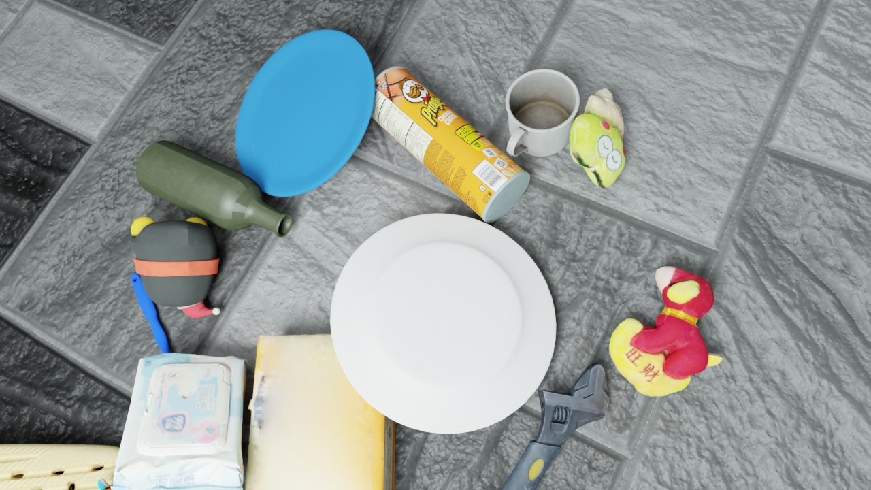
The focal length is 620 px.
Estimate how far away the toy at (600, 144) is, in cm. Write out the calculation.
Edges: (597, 90), (602, 188)
Real span parallel to the image plane ≈ 11.4 cm
Apparent span = √((602 - 597)² + (188 - 90)²) = 98 px
Distance = focal length · real span / apparent span = 620 · 11.4 / 98 = 72.1 cm
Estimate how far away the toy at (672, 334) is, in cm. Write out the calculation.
Edges: (665, 265), (665, 395)
Real span parallel to the image plane ≈ 13.5 cm
Apparent span = 395 - 265 = 130 px
Distance = focal length · real span / apparent span = 620 · 13.5 / 130 = 64.4 cm
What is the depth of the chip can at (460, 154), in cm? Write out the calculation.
Edges: (376, 78), (514, 204)
Real span parallel to the image plane ≈ 22.7 cm
Apparent span = √((514 - 376)² + (204 - 78)²) = 187 px
Distance = focal length · real span / apparent span = 620 · 22.7 / 187 = 75.3 cm
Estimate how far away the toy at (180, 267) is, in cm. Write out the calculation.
Edges: (192, 217), (192, 318)
Real span parallel to the image plane ≈ 12.0 cm
Apparent span = 318 - 217 = 101 px
Distance = focal length · real span / apparent span = 620 · 12.0 / 101 = 73.7 cm
